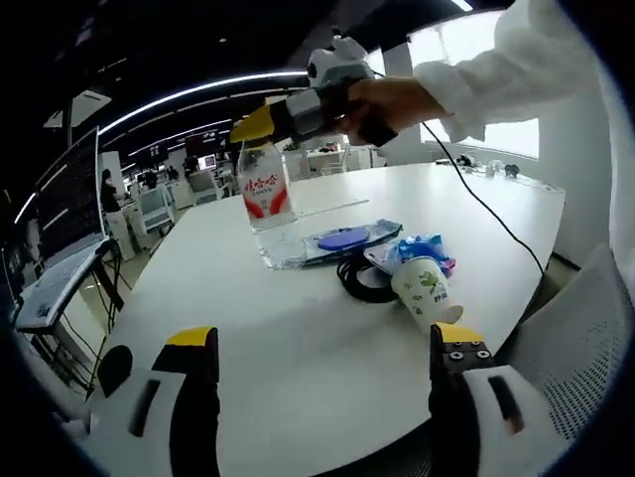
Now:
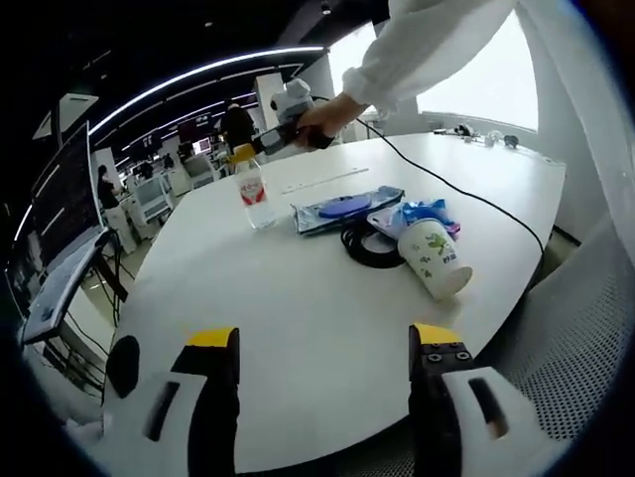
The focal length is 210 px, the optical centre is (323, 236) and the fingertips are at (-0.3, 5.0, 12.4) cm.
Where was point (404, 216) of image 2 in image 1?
[400, 252]
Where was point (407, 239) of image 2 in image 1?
[400, 277]
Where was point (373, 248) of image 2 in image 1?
[368, 283]
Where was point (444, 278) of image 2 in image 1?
[434, 316]
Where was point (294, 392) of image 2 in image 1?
[283, 416]
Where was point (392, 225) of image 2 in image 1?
[387, 260]
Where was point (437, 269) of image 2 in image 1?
[427, 307]
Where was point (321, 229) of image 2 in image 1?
[319, 260]
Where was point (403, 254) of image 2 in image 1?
[396, 291]
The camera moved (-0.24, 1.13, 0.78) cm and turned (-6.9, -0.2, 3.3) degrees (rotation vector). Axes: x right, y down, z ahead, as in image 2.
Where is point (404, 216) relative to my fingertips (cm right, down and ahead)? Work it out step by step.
Match in image 1: (400, 252)
Lens distortion: small
With the camera's turn undone = (400, 252) rotated by (6.9, 0.2, -3.3) degrees = (401, 222)
Disparity in y = 222 - 216 = 6 px, too small to triangulate
Depth ≈ 27.4 cm
Right of the camera ≈ 11.2 cm
Down from the camera ≈ -2.8 cm
From the fingertips = (right, down, depth) - fingertips = (11.2, -2.8, 27.4) - (-0.3, 5.0, 12.4) = (11.5, -7.8, 15.0) cm
Is that point where the fingertips would close? no
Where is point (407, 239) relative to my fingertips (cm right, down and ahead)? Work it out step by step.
Match in image 1: (400, 277)
Lens distortion: small
With the camera's turn undone = (400, 277) rotated by (6.9, 0.2, -3.3) degrees = (401, 247)
Disparity in y = 247 - 239 = 8 px, too small to triangulate
Depth ≈ 23.4 cm
Right of the camera ≈ 9.9 cm
Down from the camera ≈ 0.4 cm
From the fingertips = (right, down, depth) - fingertips = (9.9, 0.4, 23.4) - (-0.3, 5.0, 12.4) = (10.2, -4.6, 11.0) cm
Is that point where the fingertips would close? no
